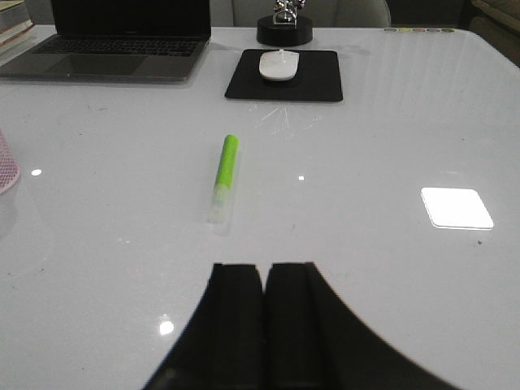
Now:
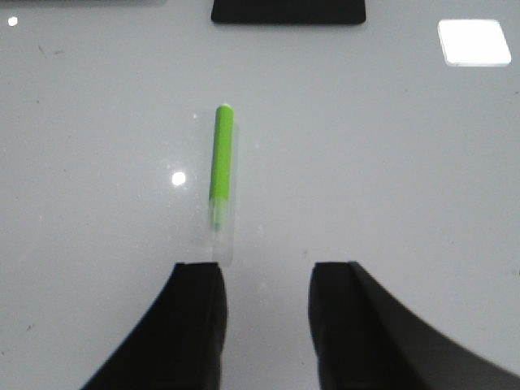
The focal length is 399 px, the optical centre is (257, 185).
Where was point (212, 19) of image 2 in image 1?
[225, 96]
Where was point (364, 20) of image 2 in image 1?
[341, 99]
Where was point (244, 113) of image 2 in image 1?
[246, 145]
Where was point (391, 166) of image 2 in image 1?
[365, 179]
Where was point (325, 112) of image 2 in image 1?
[311, 147]
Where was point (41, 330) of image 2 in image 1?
[53, 272]
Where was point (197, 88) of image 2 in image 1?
[210, 131]
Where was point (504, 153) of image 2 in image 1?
[457, 174]
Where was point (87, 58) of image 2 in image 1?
[125, 112]
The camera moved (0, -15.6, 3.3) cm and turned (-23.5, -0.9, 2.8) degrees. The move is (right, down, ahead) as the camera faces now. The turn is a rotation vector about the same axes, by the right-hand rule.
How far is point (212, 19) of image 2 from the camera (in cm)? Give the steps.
In image 1: (225, 96)
Lens distortion: small
Corrected for the turn = (225, 96) rotated by (23.5, 0.9, -2.8) degrees = (216, -103)
Parallax in y = -103 − 19 = -122 px
Pixels from centre = -103 − 185 = -288 px
Depth = (focal length × move down − pixels from centre × move ahead) / parallax = (399 × (-15.6) − (-288) × 3.3) / (-122) = (-6224.4 − (-950.4)) / (-122) = -5274 / (-122) = 43.2 cm
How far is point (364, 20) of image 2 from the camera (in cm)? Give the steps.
In image 1: (341, 99)
Lens distortion: small
Corrected for the turn = (341, 99) rotated by (23.5, 0.9, -2.8) degrees = (356, -108)
Parallax in y = -108 − 20 = -128 px
Pixels from centre = -108 − 185 = -293 px
Depth = (focal length × move down − pixels from centre × move ahead) / parallax = (399 × (-15.6) − (-293) × 3.3) / (-128) = (-6224.4 − (-966.9)) / (-128) = -5257.5 / (-128) = 41.1 cm
